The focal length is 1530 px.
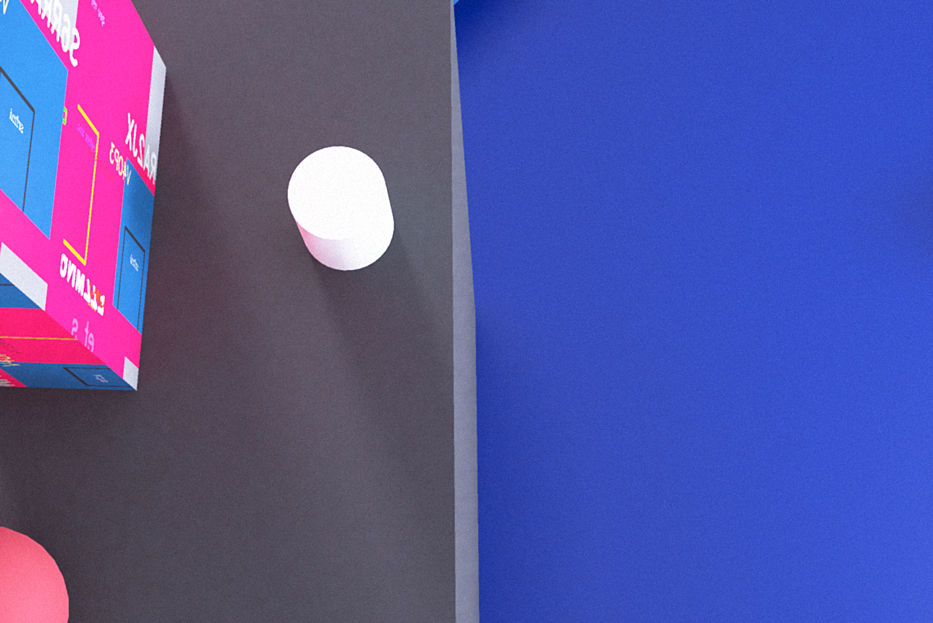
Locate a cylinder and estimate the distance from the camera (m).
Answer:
[341, 207], 0.369 m

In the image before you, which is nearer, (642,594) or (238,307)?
(238,307)

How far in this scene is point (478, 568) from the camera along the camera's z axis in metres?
0.759

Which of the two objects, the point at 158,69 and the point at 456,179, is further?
the point at 456,179

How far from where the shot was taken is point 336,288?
39.2 cm

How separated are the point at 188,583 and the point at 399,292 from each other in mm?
89

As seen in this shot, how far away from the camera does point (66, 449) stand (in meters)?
0.383

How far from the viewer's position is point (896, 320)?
786 mm

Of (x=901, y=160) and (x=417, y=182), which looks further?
(x=901, y=160)

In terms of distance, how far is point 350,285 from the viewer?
1.286ft

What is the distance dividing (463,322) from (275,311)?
123 mm

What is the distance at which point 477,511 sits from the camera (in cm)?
76.5

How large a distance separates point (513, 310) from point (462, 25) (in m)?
0.163

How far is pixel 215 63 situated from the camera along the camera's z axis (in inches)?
16.07

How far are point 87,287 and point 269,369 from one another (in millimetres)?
62

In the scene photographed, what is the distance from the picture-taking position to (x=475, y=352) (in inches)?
30.61

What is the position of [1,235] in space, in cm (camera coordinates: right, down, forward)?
(-8.6, -1.4, 28.1)

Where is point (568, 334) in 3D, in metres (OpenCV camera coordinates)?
(0.052, 0.012, 0.788)
